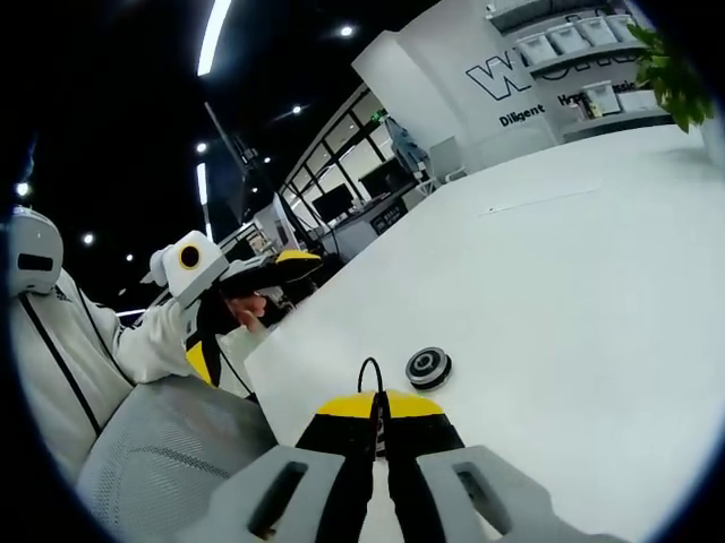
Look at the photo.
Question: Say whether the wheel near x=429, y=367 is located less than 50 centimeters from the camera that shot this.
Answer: Yes

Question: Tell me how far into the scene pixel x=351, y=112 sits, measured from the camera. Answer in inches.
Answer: Roughly 127.5 inches

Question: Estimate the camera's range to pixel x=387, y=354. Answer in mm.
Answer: Roughly 283 millimeters

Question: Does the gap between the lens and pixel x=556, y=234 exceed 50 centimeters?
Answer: No

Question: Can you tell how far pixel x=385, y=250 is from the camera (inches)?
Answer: Roughly 26.6 inches

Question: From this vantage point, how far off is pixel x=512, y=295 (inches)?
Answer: Roughly 9.3 inches

